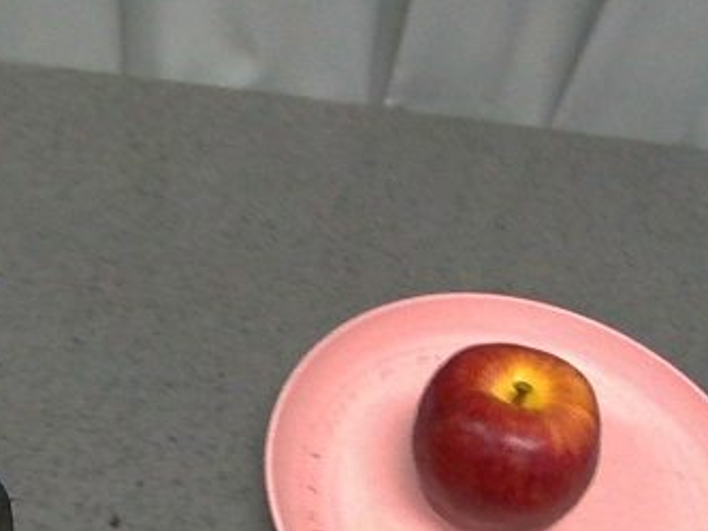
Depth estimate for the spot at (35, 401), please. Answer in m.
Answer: 0.401 metres
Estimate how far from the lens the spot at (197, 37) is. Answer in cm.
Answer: 64.2 centimetres
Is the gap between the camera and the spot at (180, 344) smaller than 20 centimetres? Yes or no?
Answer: no
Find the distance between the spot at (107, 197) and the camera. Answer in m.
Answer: 0.534 metres
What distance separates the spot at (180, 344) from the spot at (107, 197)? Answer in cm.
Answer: 13.9 centimetres
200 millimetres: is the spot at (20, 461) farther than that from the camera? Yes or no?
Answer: yes
